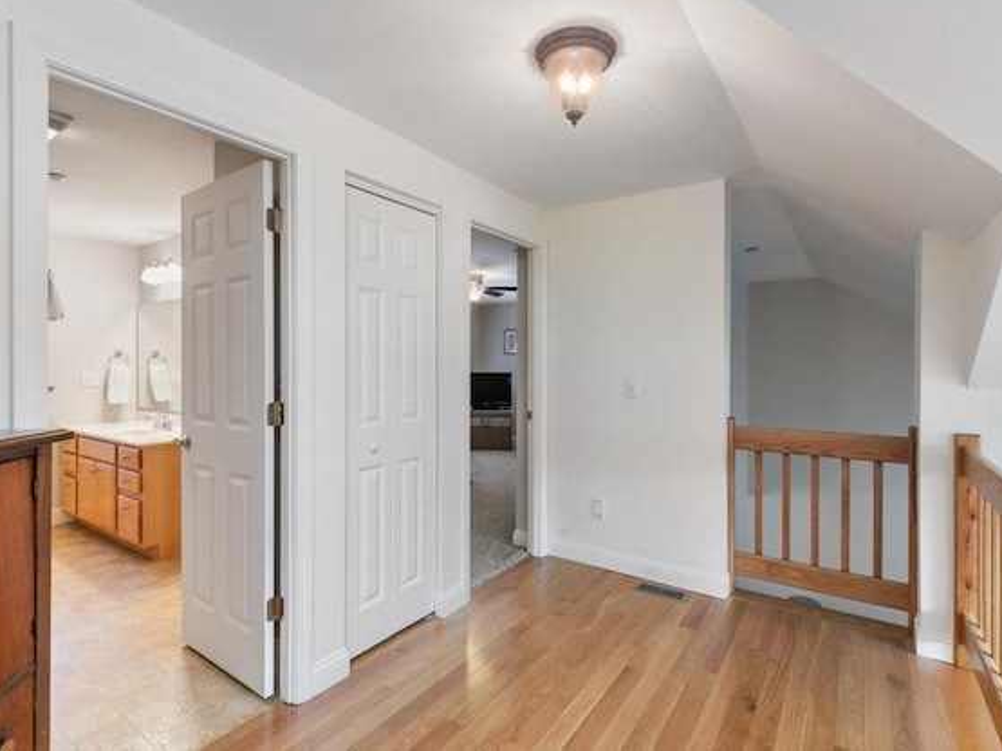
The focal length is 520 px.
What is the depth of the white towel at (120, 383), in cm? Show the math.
Edge pixels: (120, 356), (118, 405)
True span ~ 40.7 cm
Span in the image = sqrt((120 - 118)**2 + (405 - 356)**2) = 49 px
Distance from the camera = focal length * true span / span in the image = 520 * 40.7 / 49 = 431.9 cm
